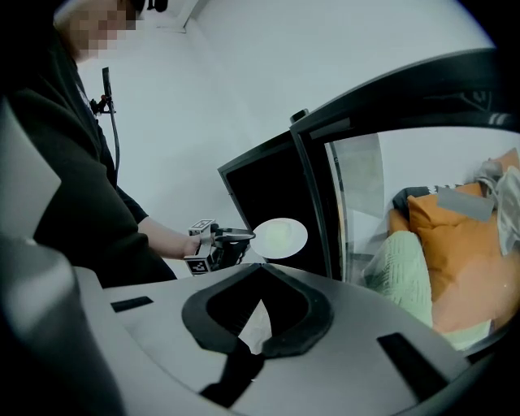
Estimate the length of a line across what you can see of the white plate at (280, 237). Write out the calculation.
Physical size ≈ 10.5 cm
Edges: (279, 218), (279, 258)
Size in pixels = 258 - 218 = 40 px
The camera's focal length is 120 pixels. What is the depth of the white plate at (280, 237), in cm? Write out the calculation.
Depth = focal length * physical size / size in pixels = 120 * 10.5 / 40 = 31.5 cm
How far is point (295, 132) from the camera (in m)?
0.157
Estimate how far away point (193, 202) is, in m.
0.686
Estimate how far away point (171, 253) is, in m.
0.266
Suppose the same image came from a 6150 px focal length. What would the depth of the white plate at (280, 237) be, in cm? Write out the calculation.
Depth = focal length * physical size / size in pixels = 6150 * 10.5 / 40 = 1614.4 cm
